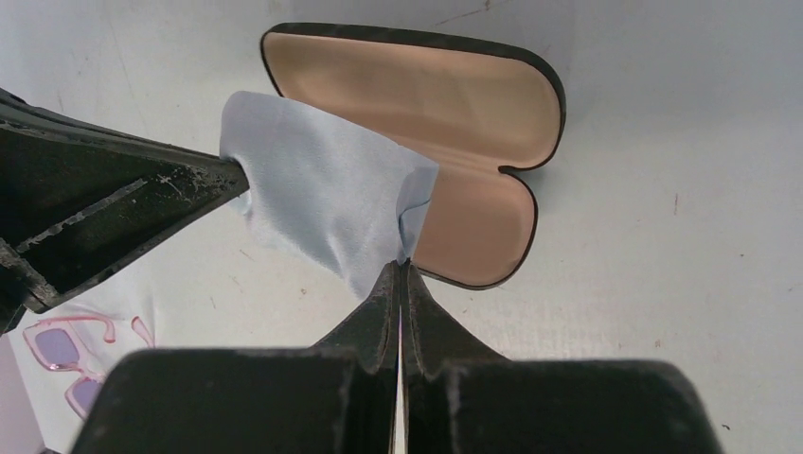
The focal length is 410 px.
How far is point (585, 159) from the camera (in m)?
0.19
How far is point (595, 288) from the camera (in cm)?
20.0
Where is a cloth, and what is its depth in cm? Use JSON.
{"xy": [322, 203], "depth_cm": 16.8}
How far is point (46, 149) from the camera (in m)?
0.14
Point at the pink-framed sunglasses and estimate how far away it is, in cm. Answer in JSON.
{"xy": [71, 355], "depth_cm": 49.5}
